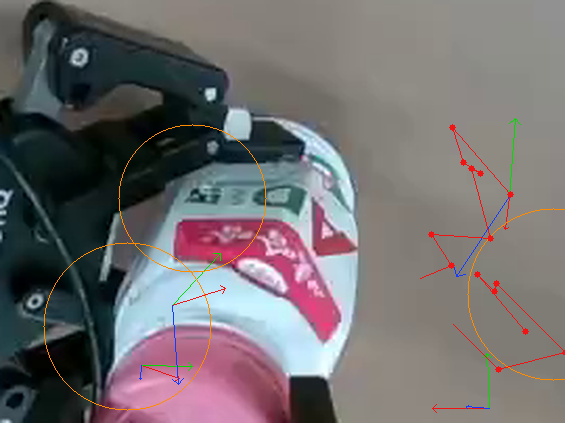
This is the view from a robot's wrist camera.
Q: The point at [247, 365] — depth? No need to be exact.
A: 159 millimeters
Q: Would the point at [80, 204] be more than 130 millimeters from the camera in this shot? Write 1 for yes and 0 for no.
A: 1
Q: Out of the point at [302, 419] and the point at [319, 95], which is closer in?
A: The point at [302, 419]
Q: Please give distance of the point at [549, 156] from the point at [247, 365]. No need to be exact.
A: 218 millimeters
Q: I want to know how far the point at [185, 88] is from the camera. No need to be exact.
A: 235 millimeters
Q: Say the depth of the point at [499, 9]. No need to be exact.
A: 322 millimeters
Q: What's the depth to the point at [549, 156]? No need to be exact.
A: 336 millimeters
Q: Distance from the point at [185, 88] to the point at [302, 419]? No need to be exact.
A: 128 millimeters
